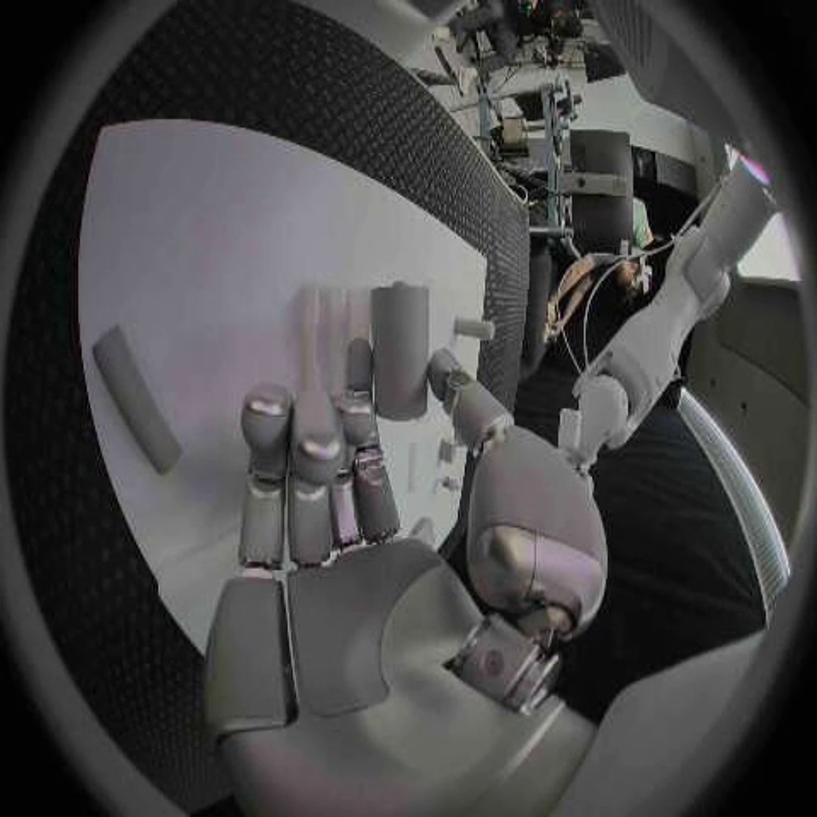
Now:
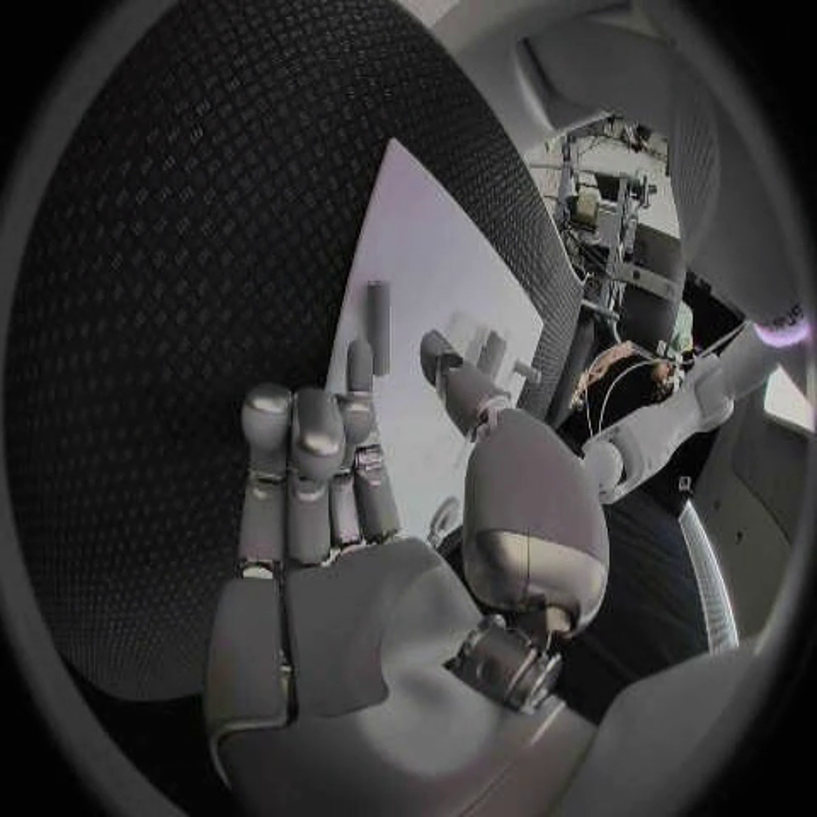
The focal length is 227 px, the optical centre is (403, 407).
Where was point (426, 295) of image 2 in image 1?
[229, 300]
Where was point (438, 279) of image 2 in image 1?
[245, 264]
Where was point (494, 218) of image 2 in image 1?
[346, 133]
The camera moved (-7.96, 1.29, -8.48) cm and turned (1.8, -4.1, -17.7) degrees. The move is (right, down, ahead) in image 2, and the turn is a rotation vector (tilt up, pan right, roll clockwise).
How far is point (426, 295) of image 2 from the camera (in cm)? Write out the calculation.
Match in image 1: (229, 300)
Lens distortion: too large to triangulate
Depth: about 17.7 cm
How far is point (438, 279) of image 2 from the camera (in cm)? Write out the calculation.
Match in image 1: (245, 264)
Lens distortion: too large to triangulate
Depth: about 17.8 cm
